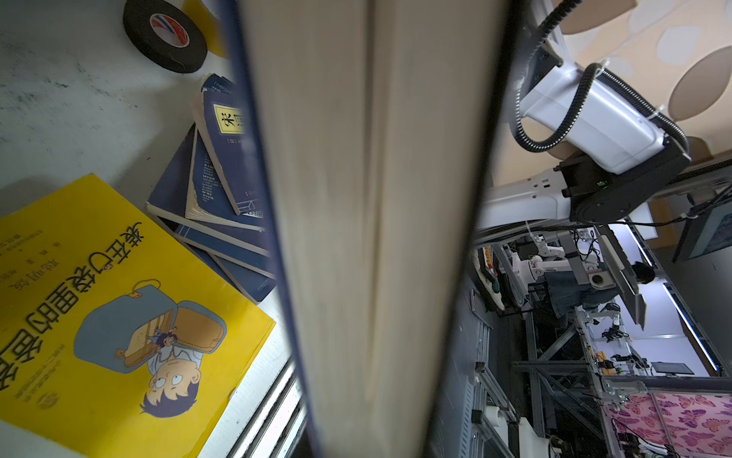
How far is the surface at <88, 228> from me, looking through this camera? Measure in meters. I'd say 0.209 m.
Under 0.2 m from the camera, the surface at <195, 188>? No.
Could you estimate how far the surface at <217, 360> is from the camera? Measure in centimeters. 24.9 cm or so.
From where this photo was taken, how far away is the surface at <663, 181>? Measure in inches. It's about 12.8 in away.
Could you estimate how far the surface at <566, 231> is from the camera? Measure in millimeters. It's about 678 mm away.
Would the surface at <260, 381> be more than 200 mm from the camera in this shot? Yes.
